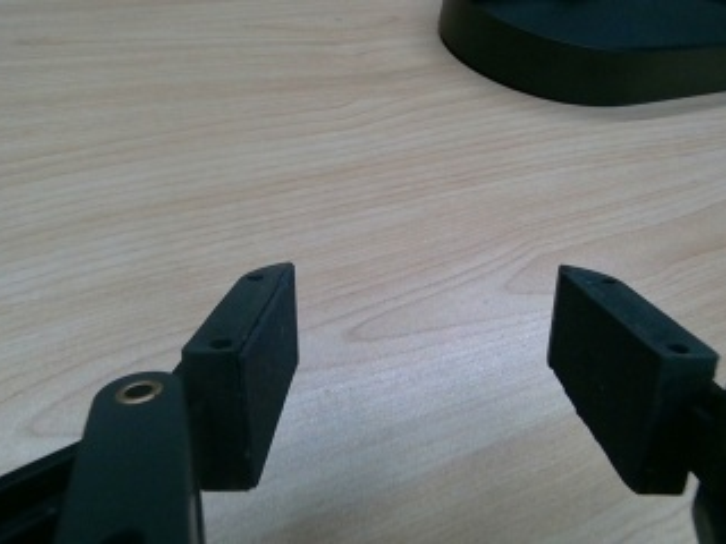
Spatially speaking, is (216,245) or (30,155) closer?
(216,245)

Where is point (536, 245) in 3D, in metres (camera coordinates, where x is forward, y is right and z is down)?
(0.190, 0.068, -0.010)

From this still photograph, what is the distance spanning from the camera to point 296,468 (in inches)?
5.09

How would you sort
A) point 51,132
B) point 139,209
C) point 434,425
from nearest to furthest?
point 434,425 → point 139,209 → point 51,132

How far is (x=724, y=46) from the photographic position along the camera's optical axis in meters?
0.262

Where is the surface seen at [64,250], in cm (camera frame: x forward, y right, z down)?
(17.2, -10.2, -0.7)

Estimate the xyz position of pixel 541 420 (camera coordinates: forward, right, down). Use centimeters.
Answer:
(14.2, 5.2, 4.3)

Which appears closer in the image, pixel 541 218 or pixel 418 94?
pixel 541 218

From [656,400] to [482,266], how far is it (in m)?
0.114

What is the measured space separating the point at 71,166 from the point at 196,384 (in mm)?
171

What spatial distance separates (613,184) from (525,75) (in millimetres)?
83

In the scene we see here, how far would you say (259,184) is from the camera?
20.2 centimetres

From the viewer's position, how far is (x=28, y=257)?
169 millimetres

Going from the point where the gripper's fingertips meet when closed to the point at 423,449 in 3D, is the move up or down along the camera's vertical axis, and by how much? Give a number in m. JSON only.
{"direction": "down", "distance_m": 0.041}

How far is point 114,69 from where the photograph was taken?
25.3 centimetres

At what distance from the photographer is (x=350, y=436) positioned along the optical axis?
135mm

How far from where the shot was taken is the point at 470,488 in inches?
5.05

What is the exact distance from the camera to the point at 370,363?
15.1 centimetres

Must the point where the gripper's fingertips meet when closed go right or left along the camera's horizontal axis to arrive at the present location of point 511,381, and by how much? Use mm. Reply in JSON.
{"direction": "right", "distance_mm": 32}

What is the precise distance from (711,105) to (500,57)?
13.0 cm

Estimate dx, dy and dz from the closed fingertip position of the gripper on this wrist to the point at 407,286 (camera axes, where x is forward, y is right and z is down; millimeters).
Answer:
(59, 2, -2)

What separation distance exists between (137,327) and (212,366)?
3.81 inches

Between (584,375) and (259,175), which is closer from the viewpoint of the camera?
(584,375)

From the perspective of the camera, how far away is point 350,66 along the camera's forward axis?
273 mm

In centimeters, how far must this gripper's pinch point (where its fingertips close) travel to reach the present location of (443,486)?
5.2

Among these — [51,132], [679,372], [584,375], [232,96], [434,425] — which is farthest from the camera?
[232,96]

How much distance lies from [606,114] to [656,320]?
0.224m
